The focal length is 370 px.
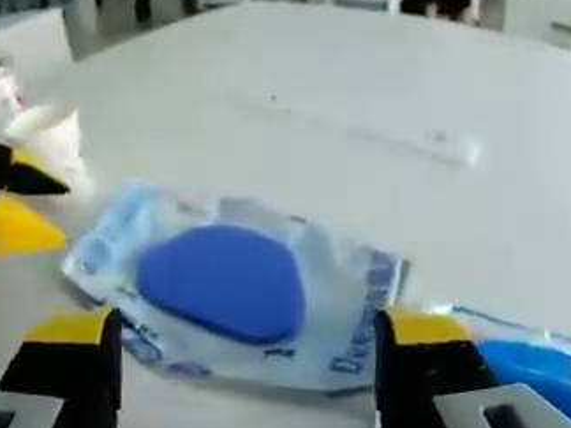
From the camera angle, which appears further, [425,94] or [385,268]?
[425,94]

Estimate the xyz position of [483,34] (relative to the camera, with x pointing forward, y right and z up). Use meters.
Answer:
(0.680, 0.456, 0.373)

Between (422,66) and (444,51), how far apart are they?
0.346 feet

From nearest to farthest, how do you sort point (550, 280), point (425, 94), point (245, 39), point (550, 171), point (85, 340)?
point (85, 340) < point (550, 280) < point (550, 171) < point (425, 94) < point (245, 39)

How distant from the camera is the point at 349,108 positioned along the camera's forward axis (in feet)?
1.374

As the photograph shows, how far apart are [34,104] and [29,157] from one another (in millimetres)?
386

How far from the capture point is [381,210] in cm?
28.8

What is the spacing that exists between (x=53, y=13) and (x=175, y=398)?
7.116ft

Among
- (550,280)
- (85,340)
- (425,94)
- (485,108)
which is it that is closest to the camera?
(85,340)

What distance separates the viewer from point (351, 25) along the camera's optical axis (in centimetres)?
72.4

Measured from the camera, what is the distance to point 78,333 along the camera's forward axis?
8.2cm

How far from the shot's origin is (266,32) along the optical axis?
69.6 cm

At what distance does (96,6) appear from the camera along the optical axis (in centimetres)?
388.4

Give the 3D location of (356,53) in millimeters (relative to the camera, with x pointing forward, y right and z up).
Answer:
(571, 123, 259)

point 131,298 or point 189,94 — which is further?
point 189,94

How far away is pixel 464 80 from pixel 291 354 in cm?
46.9

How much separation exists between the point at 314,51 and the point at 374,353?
53.3cm

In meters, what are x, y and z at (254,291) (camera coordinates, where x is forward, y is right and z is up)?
(0.218, -0.017, -0.046)

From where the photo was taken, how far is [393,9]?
2039 mm

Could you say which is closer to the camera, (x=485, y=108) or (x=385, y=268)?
(x=385, y=268)

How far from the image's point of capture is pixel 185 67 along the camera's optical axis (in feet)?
1.833

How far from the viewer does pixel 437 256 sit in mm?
248

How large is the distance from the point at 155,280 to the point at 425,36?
68.7cm
